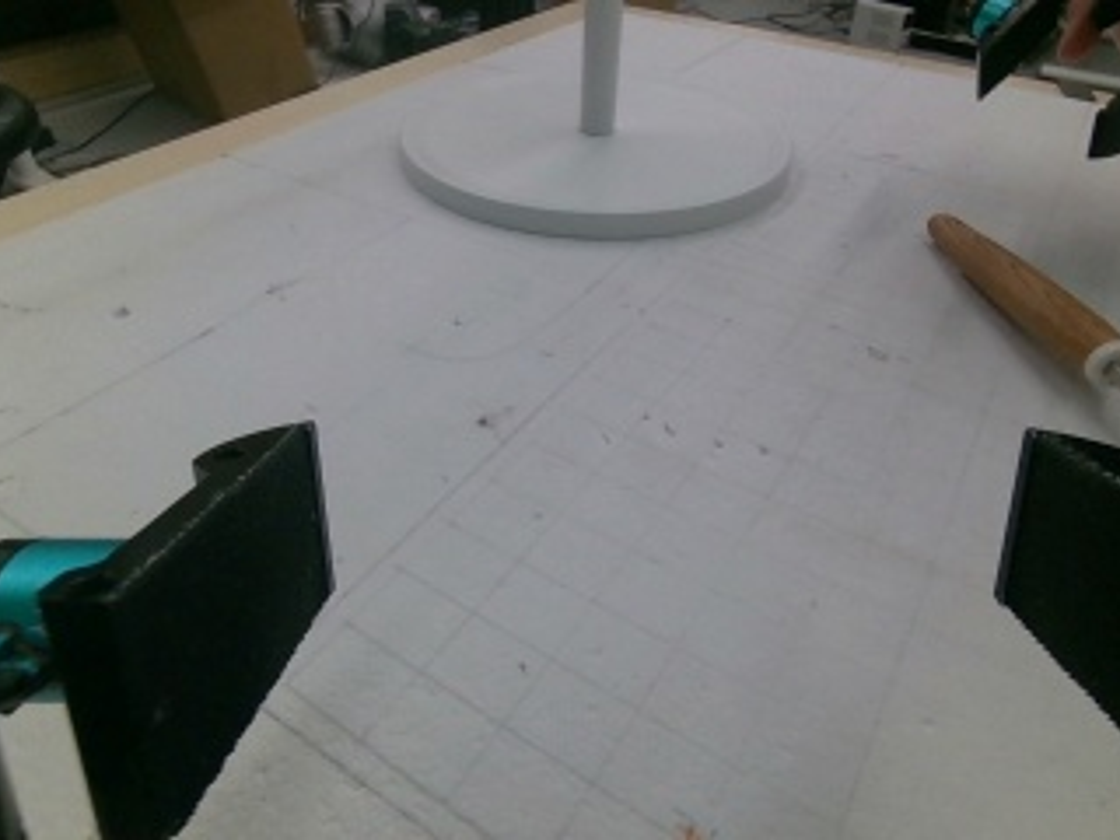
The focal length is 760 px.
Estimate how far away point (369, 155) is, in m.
0.405
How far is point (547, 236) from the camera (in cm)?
34.0
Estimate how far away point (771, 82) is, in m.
0.524
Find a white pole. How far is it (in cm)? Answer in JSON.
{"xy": [596, 99], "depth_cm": 39.3}
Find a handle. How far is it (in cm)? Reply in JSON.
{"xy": [1037, 306], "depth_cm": 27.9}
